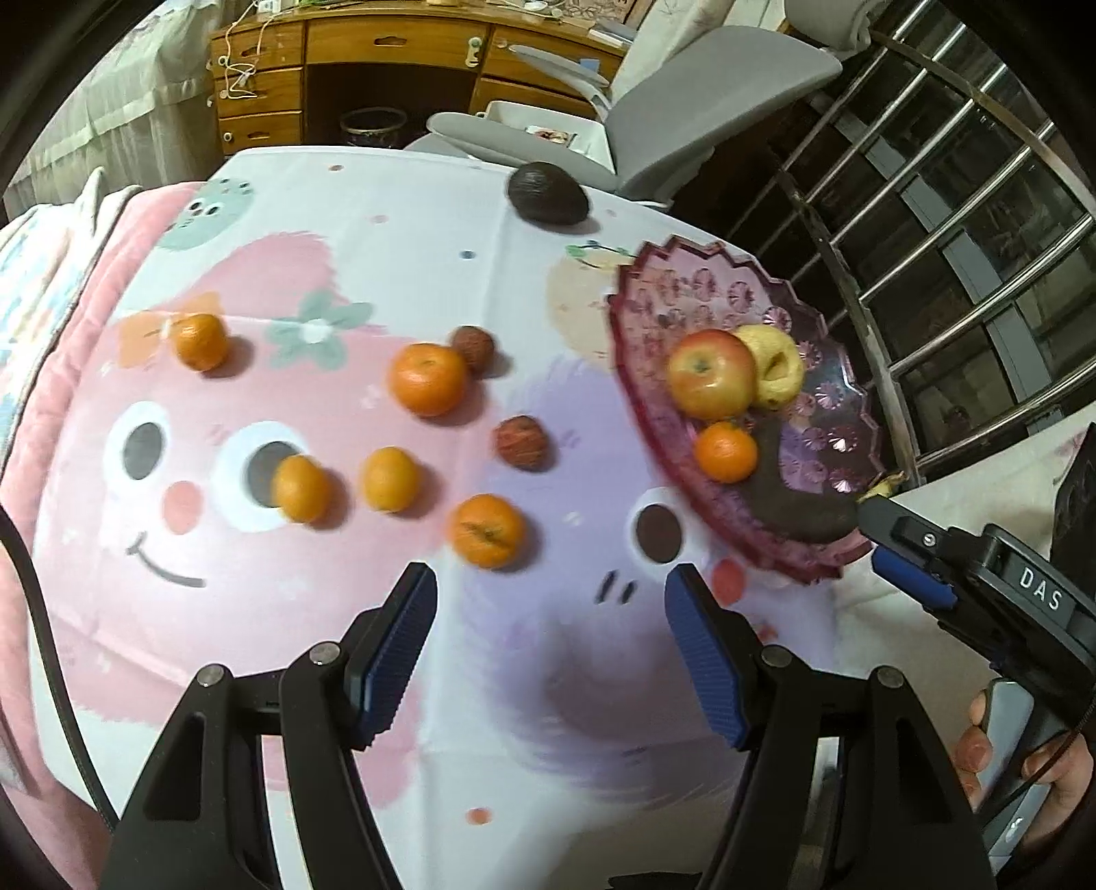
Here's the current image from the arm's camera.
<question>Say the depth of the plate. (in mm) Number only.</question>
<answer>308</answer>
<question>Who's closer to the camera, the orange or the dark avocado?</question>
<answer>orange</answer>
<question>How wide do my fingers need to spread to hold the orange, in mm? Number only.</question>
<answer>41</answer>
